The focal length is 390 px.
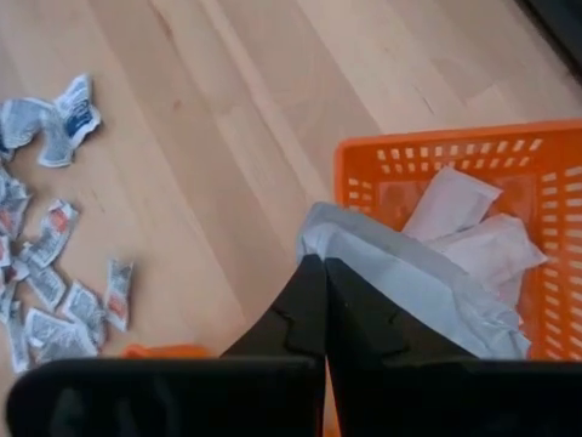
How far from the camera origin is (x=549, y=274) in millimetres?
204

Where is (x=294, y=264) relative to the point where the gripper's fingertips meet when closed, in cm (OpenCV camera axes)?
(-0.7, 1.2, 15.5)

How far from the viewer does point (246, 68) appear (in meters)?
0.277

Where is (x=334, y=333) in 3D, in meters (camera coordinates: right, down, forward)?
(0.009, 0.025, 0.086)

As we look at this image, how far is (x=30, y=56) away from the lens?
345mm

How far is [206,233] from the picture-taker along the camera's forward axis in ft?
0.938

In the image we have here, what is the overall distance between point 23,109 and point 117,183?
117mm

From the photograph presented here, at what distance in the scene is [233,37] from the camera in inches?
11.04

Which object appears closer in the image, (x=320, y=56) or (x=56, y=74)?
(x=320, y=56)

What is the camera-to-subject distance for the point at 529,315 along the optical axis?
214 millimetres

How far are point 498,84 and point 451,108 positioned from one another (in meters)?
0.028

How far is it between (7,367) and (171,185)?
23.7cm

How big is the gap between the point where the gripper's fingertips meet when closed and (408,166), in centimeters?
13.3

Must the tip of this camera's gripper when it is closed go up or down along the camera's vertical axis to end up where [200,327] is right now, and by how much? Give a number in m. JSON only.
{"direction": "down", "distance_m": 0.061}

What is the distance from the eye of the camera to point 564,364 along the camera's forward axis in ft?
0.117

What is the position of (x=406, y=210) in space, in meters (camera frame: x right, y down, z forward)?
(0.069, -0.005, 0.237)

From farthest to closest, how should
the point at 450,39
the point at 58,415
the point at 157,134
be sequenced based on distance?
the point at 157,134
the point at 450,39
the point at 58,415

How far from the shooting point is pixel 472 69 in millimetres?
230

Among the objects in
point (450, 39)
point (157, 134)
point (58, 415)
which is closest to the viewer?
point (58, 415)

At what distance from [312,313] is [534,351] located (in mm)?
199

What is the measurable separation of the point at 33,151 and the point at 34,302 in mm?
133

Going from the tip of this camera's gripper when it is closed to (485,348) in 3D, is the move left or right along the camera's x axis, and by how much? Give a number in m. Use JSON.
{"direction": "right", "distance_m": 0.051}

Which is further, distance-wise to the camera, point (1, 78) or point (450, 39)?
point (1, 78)

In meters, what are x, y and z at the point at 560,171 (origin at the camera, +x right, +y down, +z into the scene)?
(0.129, -0.022, 0.189)

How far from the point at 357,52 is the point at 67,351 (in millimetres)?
328

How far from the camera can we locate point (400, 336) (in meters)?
0.064

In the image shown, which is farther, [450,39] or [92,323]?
[92,323]
